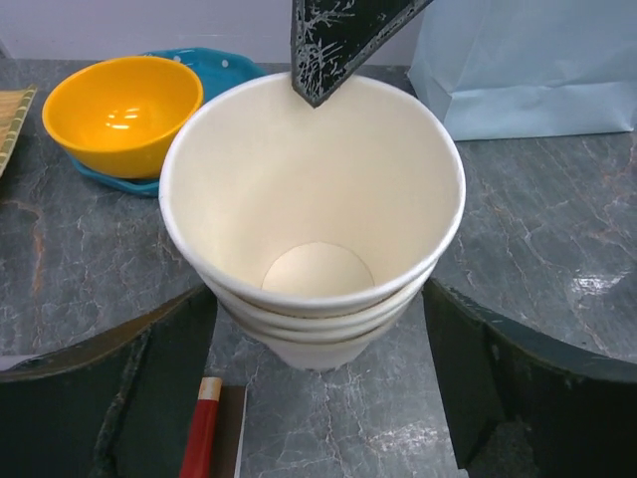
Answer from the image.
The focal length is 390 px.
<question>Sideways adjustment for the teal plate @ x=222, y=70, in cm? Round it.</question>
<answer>Left: 10 cm</answer>
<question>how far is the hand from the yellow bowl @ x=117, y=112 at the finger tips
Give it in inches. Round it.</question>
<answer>Approximately 11 in</answer>
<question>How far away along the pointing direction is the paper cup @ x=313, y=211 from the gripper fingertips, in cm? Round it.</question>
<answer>Approximately 4 cm</answer>
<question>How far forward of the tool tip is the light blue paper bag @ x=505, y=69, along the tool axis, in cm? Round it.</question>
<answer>Approximately 23 cm</answer>
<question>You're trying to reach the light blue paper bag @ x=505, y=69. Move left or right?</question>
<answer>Right</answer>
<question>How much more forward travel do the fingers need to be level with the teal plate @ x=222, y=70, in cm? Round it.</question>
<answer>Approximately 31 cm</answer>
